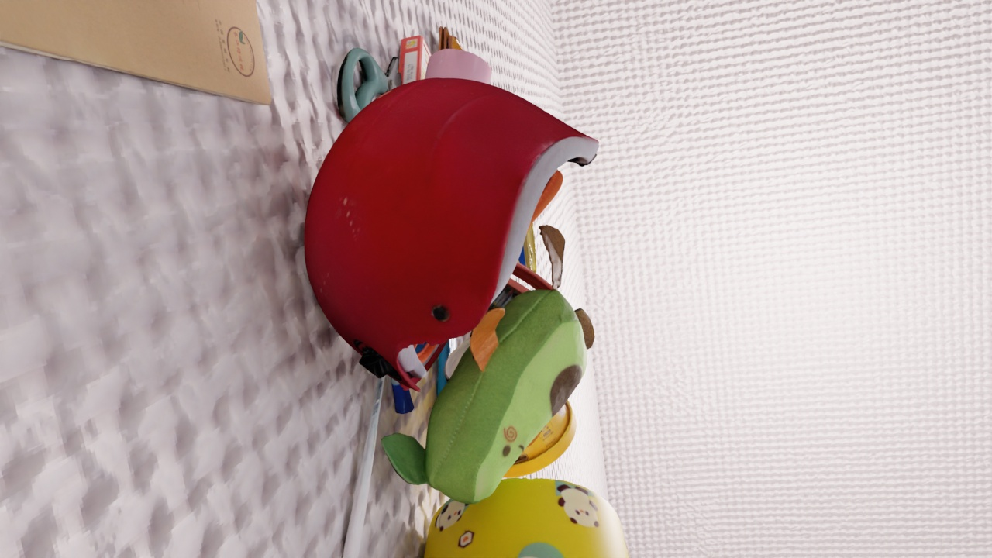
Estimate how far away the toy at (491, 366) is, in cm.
60.2
